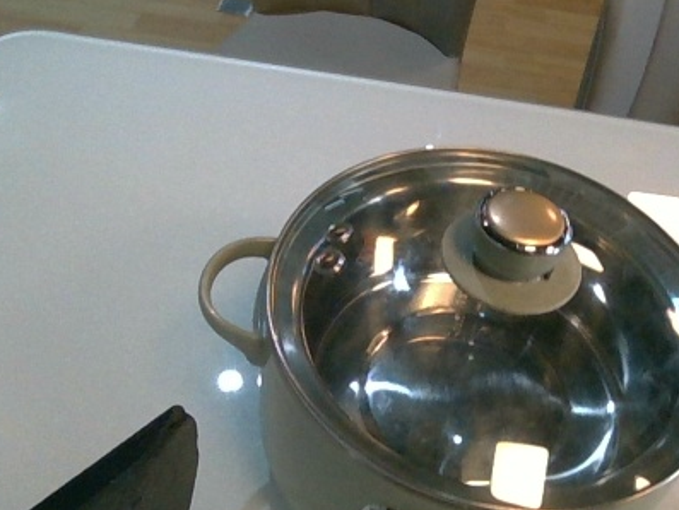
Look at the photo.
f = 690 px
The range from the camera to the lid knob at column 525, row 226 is 30 centimeters.
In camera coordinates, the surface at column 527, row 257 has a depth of 29 centimeters.
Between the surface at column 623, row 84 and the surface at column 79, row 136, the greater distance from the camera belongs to the surface at column 623, row 84.
